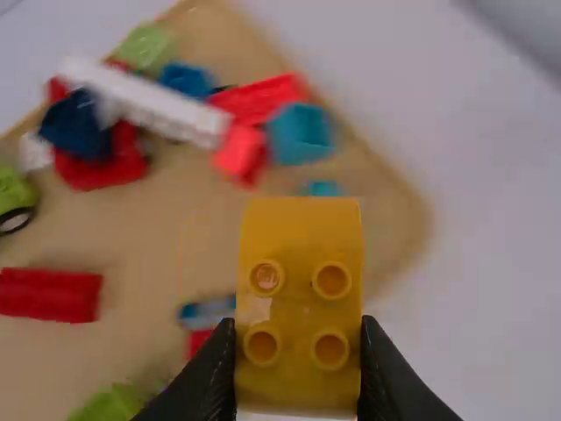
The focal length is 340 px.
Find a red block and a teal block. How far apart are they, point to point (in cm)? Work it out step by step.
Red block: at (52, 296), depth ≈ 22.0 cm
Teal block: at (300, 133), depth ≈ 22.1 cm
Difference in the image plane ≈ 19.2 cm
Depth difference = 22.1 − 22.0 = 0.1 cm
Distance = √(difference in the image plane² + depth difference²) = √(19.2² + 0.1²) = 19.2 cm
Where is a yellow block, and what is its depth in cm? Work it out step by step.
Location: (300, 299)
Edge pixels: (236, 302), (362, 306)
Apparent size = √((362 − 236)² + (306 − 302)²) = 126 px
Physical size ≈ 3.2 cm
Depth = focal length × physical size ÷ apparent size = 340 × 3.2 ÷ 126 = 8.6 cm
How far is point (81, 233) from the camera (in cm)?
25.0
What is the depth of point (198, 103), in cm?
23.9
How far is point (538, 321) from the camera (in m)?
0.20
